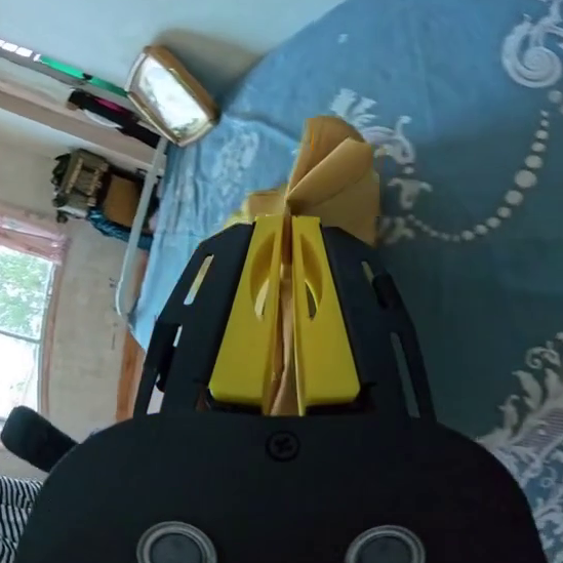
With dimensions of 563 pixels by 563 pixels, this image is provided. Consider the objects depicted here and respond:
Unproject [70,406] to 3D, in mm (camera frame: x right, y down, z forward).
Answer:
(-3375, 2189, 3767)

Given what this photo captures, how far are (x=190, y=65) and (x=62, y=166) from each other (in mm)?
2576

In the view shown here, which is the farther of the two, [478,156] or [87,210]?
[87,210]

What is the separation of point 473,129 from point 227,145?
0.89m

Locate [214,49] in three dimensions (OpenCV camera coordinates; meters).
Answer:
(-0.283, -0.925, 0.895)

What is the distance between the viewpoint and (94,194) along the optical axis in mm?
2717

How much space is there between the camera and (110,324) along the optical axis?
4.12 meters

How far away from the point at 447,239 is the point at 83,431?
5.67 metres

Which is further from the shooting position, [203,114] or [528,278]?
[203,114]

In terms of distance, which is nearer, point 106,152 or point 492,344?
point 492,344

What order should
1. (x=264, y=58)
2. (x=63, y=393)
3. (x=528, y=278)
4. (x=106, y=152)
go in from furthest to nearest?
(x=63, y=393) → (x=106, y=152) → (x=264, y=58) → (x=528, y=278)

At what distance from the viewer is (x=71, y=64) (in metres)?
1.03

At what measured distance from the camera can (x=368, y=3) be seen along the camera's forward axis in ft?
1.56

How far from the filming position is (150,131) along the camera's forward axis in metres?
1.55

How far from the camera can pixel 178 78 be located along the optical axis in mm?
951

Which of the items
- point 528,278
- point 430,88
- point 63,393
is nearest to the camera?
point 528,278

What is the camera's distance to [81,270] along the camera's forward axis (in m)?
3.72

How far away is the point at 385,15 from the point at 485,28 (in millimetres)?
274

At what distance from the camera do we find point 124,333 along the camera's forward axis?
167.39 inches

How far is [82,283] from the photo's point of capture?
376.4cm

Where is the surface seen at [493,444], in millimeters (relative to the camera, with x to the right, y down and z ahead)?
(248, 210, 263)

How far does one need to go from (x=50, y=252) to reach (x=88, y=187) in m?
1.50

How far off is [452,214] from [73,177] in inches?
136.59
